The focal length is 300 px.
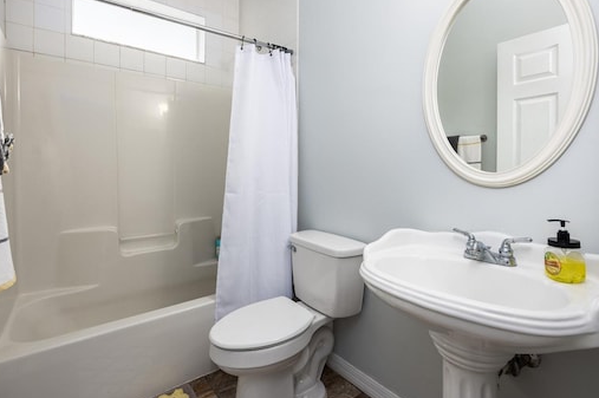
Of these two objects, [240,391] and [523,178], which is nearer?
[523,178]

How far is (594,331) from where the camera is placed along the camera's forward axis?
56cm

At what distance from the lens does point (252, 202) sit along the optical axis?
5.27ft

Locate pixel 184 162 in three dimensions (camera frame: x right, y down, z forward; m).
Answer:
(-0.83, -0.27, 2.16)

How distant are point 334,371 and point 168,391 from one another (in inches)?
33.4

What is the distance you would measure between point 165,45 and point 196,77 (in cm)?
32

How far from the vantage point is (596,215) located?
812mm

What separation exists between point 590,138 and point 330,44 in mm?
1166

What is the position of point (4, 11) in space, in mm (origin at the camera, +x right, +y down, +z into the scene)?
(-1612, -1025, 1618)

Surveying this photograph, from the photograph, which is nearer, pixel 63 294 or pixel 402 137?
pixel 402 137

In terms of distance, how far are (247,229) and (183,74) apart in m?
1.34

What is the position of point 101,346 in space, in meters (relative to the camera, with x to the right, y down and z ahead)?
(-0.85, 0.63, 1.26)

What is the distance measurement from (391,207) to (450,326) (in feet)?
2.33

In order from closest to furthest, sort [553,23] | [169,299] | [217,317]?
1. [553,23]
2. [217,317]
3. [169,299]

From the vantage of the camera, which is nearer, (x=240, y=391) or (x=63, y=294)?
(x=240, y=391)

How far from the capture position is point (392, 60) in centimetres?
127

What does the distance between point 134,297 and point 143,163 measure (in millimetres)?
882

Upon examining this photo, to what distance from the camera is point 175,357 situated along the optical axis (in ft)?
4.75

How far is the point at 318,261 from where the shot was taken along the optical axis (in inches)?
55.8

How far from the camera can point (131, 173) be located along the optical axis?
196 cm

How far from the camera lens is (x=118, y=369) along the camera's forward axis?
4.28 feet

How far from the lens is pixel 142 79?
197 centimetres

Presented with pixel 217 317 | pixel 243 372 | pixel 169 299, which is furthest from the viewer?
pixel 169 299
